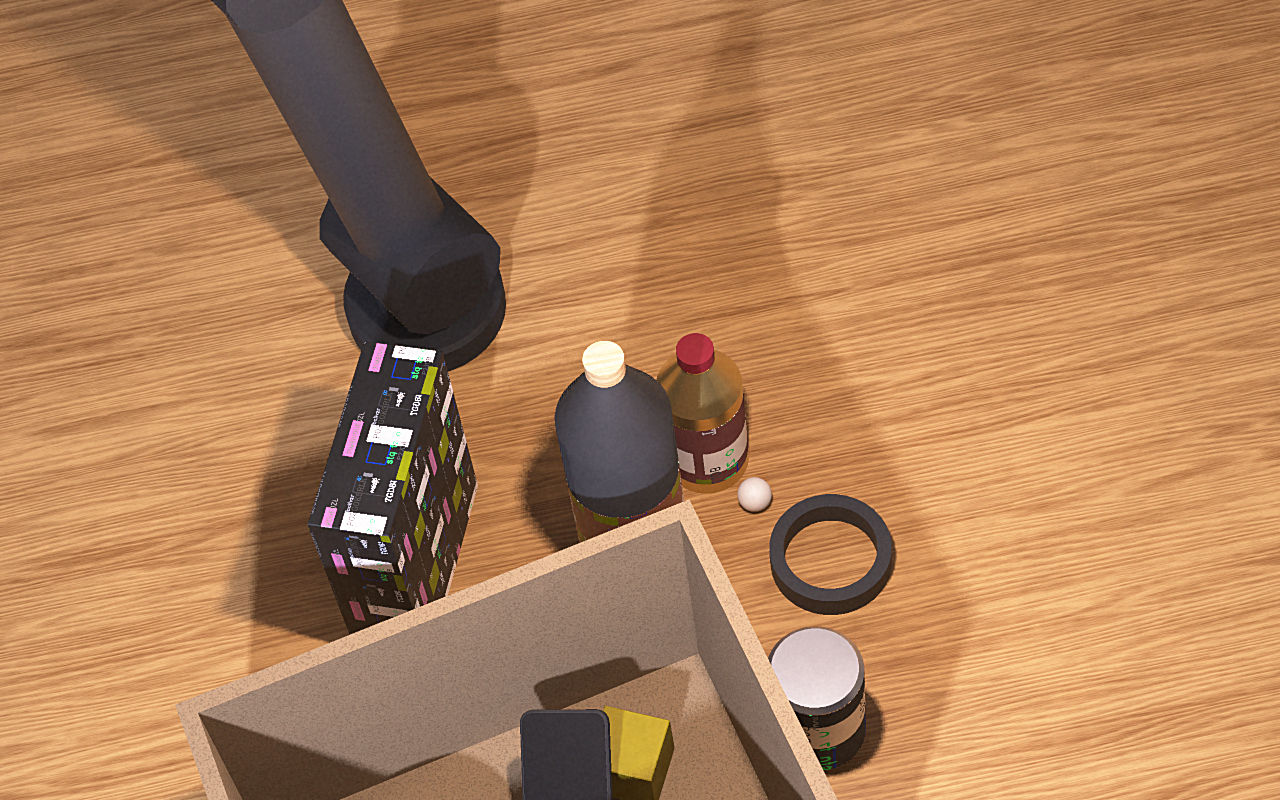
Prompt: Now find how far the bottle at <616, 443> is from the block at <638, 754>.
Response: 0.25 m

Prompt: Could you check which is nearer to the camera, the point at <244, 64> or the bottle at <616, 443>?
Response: the bottle at <616, 443>

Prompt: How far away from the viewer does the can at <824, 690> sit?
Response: 1.99 m

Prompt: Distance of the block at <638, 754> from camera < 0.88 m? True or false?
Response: false

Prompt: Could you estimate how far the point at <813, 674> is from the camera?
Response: 2.00 m

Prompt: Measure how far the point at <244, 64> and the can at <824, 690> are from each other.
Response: 0.90 m

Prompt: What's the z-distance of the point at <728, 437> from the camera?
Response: 2.15 m

